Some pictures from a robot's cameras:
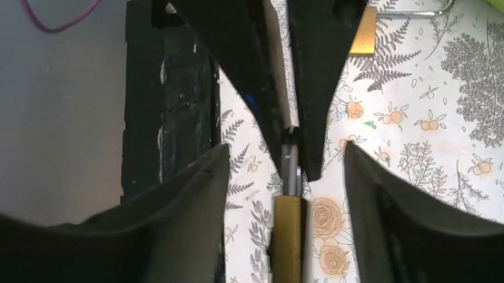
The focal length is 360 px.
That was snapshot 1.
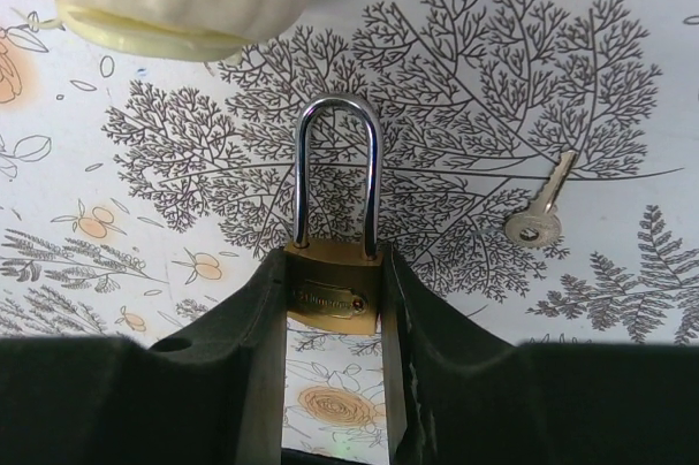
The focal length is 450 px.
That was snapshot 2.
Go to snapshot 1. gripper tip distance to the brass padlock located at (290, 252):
56 millimetres
